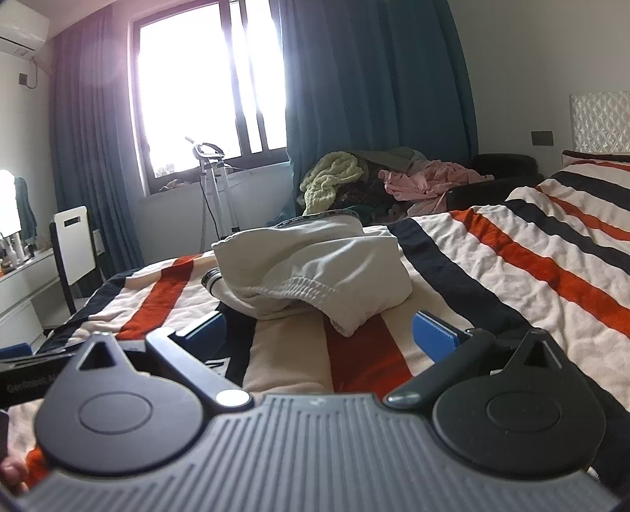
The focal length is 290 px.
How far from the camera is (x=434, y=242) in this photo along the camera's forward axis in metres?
0.688

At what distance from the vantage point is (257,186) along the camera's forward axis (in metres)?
1.872

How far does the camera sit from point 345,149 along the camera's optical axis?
71.59 inches

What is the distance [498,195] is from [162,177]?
2.131 meters

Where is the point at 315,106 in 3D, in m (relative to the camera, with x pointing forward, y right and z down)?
(1.710, -0.038, -0.877)

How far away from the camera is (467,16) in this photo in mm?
1456

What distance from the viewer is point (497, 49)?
1.358m

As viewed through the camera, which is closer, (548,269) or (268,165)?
(548,269)

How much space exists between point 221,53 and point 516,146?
2.169 metres

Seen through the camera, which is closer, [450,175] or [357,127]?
[450,175]

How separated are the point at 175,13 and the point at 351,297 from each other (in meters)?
2.492

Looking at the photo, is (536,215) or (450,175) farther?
(450,175)

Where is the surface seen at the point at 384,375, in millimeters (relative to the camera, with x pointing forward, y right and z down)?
(316, 75, 155)

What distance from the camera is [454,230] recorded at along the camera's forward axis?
0.724m

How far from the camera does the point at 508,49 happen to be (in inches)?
49.64

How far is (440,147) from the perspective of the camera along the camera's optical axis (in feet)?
6.267

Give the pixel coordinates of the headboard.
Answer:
(598,117)

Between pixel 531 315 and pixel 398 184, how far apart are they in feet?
3.979
